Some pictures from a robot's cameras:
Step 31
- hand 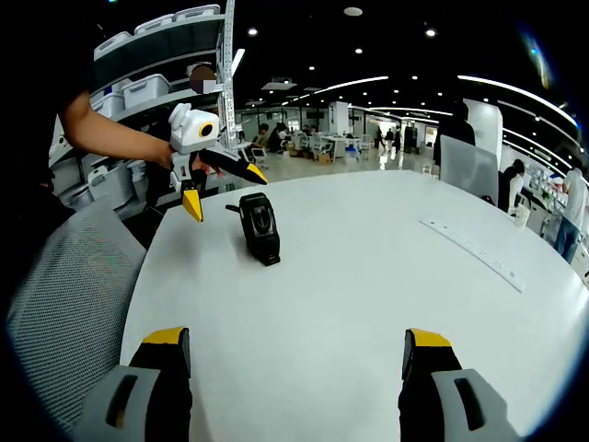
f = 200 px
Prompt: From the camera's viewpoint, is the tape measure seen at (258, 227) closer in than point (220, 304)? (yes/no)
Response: no

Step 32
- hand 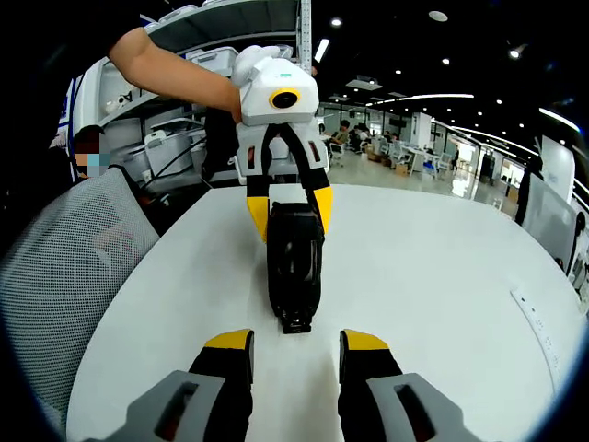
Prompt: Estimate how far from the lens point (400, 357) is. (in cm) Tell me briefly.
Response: 12.3cm, roughly.

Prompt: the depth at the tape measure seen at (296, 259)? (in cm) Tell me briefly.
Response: That's 14.9cm.

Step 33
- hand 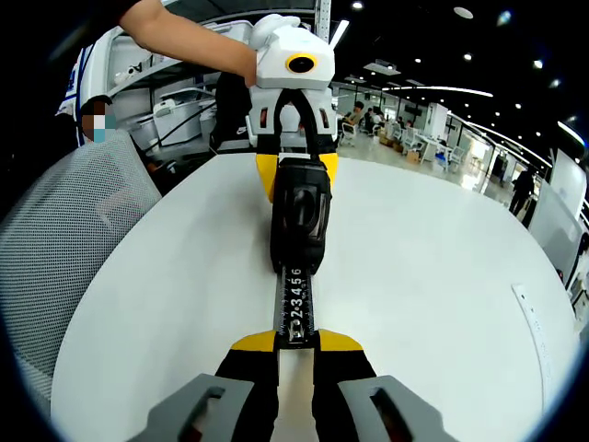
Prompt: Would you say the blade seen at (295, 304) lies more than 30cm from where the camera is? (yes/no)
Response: no

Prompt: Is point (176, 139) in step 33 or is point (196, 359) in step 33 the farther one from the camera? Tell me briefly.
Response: Point (176, 139) in step 33, I'd say.

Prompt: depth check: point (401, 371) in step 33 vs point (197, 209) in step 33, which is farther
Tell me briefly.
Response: That would be point (197, 209) in step 33.

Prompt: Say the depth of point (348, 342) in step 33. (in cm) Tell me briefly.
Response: 8.2cm, roughly.

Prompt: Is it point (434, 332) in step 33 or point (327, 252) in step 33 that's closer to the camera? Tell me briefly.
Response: Point (434, 332) in step 33 is nearer.

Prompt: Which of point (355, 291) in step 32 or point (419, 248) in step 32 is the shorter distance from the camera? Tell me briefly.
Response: Point (355, 291) in step 32.

